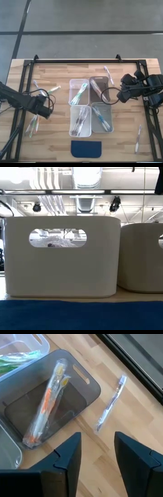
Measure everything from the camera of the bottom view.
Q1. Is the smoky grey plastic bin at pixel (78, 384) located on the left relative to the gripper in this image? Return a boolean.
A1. true

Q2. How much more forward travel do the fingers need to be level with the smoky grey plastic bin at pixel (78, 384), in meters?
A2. 0.267 m

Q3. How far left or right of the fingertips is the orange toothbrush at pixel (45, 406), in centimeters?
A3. left by 9.8 cm

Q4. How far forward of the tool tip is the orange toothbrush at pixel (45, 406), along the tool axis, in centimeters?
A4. 19.5 cm

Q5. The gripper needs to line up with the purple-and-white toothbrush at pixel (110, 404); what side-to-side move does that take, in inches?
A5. right by 2.0 in

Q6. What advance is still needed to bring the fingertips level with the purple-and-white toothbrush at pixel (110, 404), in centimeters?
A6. 28.2 cm

